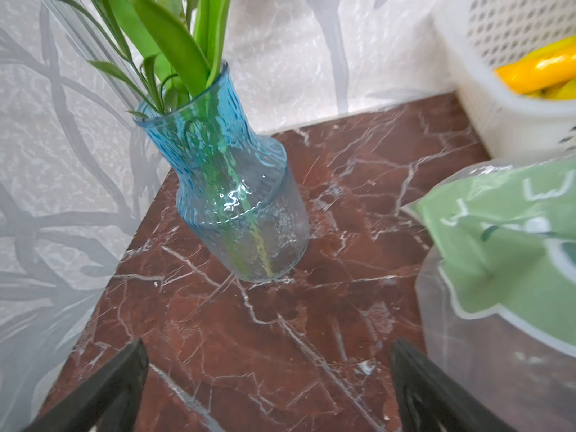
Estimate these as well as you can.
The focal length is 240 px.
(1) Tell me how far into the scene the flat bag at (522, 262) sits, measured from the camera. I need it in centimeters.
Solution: Around 17.5 centimeters
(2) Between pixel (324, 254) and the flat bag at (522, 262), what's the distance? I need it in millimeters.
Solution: Around 159 millimeters
